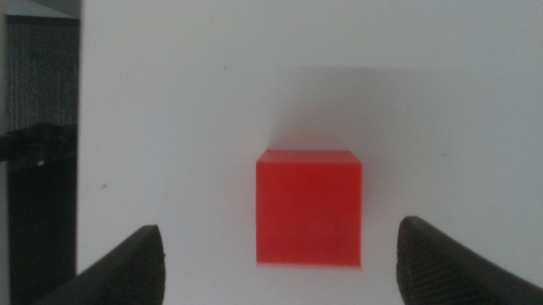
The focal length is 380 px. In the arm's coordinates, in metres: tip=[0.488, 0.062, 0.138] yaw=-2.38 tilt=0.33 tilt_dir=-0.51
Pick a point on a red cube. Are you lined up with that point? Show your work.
Red cube: pixel (309, 207)
Going straight down, the gripper lands at: (295, 209)
Error right in the image ~ 0.006 m
Error up in the image ~ 0.000 m
Image right, in the arm's axes = (cos(yaw), sin(yaw)) = (cos(-2.38), sin(-2.38)) = (-0.724, -0.690)
Image up, in the arm's axes = (-sin(yaw), cos(yaw)) = (0.690, -0.724)
Move = error right * image right + error up * image up = 0.006 * (-0.724, -0.690) + 0.000 * (0.690, -0.724) = (-0.004, -0.004) m
Target = tip + move = (0.488, 0.062) + (-0.004, -0.004) = (0.484, 0.058) m
Distance to move = sqrt((-0.004)**2 + (-0.004)**2) = 0.006 m
Lined up (within 0.02 m)? 0.006 < 0.02, so yes
